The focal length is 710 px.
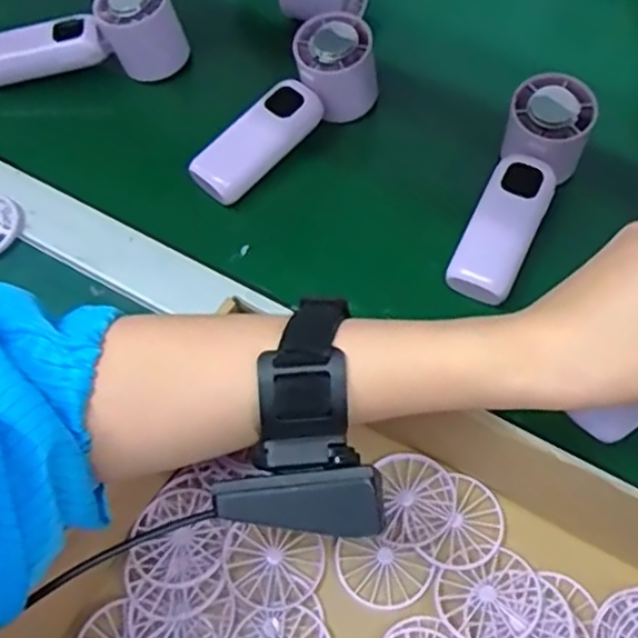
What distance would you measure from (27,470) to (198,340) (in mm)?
83

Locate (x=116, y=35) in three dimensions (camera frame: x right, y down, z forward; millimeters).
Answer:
(-146, -205, 516)

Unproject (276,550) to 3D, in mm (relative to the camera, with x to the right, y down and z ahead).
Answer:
(-21, 118, 363)

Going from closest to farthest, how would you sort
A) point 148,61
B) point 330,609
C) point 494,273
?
point 330,609 → point 494,273 → point 148,61

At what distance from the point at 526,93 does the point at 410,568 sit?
300 millimetres

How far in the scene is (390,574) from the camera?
0.359m

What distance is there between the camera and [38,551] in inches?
10.04

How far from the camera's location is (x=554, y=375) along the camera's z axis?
0.276m

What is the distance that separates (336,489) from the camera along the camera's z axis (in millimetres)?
290

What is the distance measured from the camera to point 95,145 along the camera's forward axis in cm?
61.9

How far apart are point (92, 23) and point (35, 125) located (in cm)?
10.3

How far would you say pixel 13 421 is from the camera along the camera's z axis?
24.7 cm

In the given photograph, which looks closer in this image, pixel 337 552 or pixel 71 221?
pixel 337 552

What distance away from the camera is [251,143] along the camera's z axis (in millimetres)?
479

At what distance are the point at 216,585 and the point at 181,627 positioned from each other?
0.080 feet

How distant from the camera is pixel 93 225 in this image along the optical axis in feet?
1.548

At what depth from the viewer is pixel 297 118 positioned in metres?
0.481

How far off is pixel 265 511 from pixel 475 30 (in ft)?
2.043

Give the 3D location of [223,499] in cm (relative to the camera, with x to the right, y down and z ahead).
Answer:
(-3.9, 7.6, 30.0)

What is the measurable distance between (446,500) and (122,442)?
178 mm

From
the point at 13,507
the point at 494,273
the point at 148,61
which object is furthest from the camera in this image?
the point at 148,61

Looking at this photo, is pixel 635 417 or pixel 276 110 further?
pixel 276 110

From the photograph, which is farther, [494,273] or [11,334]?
[494,273]
